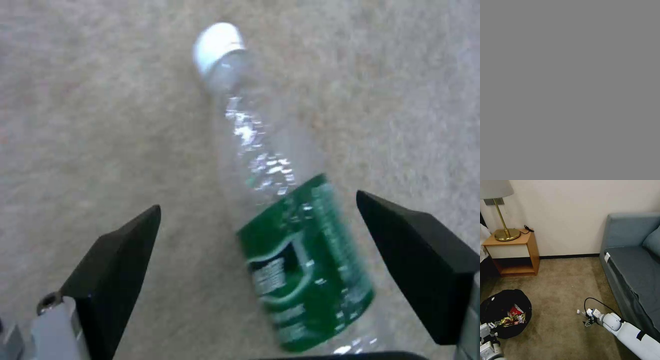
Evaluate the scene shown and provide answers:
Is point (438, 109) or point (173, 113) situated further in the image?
point (438, 109)

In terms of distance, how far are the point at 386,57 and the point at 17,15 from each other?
291 millimetres

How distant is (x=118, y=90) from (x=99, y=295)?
0.125m

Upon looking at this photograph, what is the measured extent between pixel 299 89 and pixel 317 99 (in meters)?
0.017

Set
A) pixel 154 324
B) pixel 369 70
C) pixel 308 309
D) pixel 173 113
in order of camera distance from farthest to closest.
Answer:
pixel 369 70 > pixel 173 113 > pixel 154 324 > pixel 308 309

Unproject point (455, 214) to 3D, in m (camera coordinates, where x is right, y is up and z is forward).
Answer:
(0.183, -0.024, 0.209)

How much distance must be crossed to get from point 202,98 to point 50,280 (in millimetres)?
127

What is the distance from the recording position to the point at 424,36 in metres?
0.241

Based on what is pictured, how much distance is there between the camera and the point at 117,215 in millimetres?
155

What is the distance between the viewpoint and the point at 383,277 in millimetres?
184

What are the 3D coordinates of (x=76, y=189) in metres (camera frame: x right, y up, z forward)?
(-0.102, -0.006, 0.152)

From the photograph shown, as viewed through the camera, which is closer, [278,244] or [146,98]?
[278,244]

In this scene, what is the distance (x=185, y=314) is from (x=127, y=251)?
7.4 cm

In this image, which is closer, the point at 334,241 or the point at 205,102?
the point at 334,241

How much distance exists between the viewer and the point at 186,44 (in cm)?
18.6

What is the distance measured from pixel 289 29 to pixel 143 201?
15.8 centimetres

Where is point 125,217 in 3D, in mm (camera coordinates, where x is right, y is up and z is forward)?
(-72, -19, 156)

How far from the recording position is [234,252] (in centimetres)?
16.5

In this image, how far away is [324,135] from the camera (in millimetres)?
197

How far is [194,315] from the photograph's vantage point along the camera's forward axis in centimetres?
15.3

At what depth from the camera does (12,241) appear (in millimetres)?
141

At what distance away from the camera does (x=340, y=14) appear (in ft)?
0.734

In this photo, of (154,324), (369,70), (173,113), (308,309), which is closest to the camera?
(308,309)
